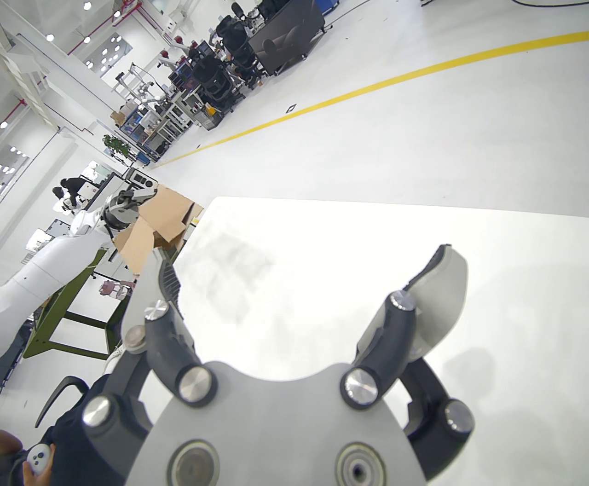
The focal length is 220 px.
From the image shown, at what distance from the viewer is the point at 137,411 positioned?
0.061 metres

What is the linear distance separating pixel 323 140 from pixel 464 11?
1.502m

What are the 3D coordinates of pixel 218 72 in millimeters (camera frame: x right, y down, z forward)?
(-1064, -2361, 3240)

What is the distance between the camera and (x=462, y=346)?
199 millimetres

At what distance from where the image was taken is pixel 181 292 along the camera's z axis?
583 millimetres

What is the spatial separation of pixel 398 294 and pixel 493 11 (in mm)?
2411

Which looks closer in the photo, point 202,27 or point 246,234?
point 246,234

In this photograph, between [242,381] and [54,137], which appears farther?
[54,137]

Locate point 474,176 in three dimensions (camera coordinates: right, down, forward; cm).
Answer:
(77.7, -21.5, 87.1)

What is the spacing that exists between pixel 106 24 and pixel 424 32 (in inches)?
261.72

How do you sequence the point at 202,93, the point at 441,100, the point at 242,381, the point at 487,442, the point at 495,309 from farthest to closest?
the point at 202,93, the point at 441,100, the point at 495,309, the point at 487,442, the point at 242,381

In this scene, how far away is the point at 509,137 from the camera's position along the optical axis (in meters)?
0.850

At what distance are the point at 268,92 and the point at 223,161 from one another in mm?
1356

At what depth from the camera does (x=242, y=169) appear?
2.364m

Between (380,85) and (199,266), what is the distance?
1871 mm

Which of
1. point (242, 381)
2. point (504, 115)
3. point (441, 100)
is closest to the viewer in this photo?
point (242, 381)

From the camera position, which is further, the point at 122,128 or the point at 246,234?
the point at 122,128

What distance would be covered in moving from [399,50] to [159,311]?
2466 millimetres

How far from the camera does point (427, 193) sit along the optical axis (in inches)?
37.92

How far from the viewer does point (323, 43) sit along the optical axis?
9.947 ft

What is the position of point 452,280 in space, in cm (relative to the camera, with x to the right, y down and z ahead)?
(5.5, 1.8, 7.1)

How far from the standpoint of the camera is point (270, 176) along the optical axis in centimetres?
192.8

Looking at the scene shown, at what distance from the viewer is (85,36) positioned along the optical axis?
4169mm
